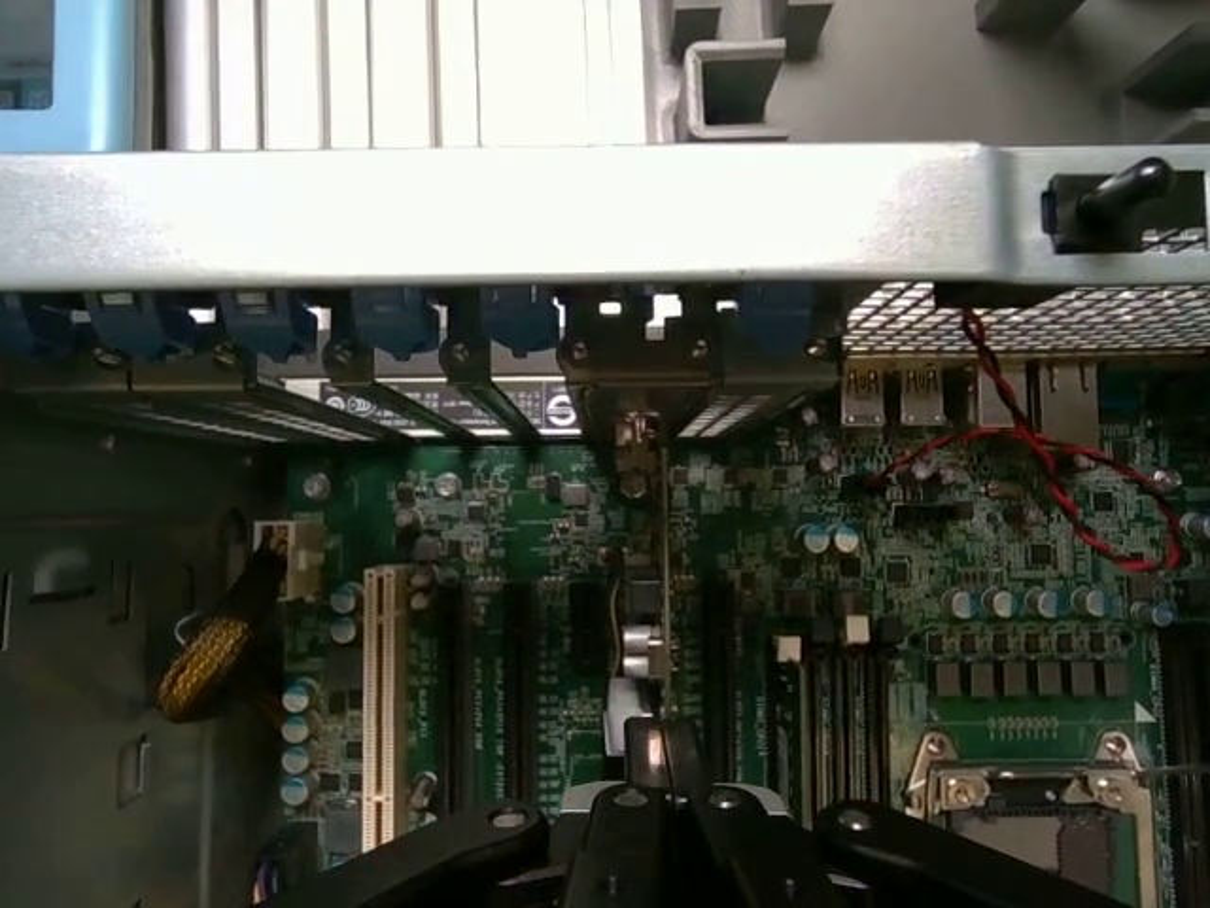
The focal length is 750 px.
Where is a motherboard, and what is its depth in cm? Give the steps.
Pixel: (914, 644)
Edges: (282, 613), (1175, 654)
Size in the image = sqrt((1175 - 282)^2 + (654 - 613)^2) = 894 px
True size ≈ 28.1 cm
Depth = focal length * true size / size in the image = 750 * 28.1 / 894 = 23.6 cm
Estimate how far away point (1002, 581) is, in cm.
23.3
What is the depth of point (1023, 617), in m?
0.232
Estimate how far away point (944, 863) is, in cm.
8.9
